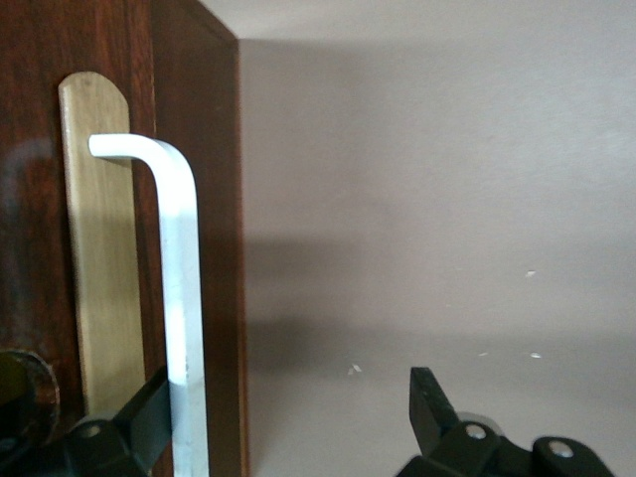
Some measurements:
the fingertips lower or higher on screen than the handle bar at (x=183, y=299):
Lower.
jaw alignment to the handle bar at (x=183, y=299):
Left 1 inch, then up 2 inches.
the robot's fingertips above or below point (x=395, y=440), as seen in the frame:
Above.
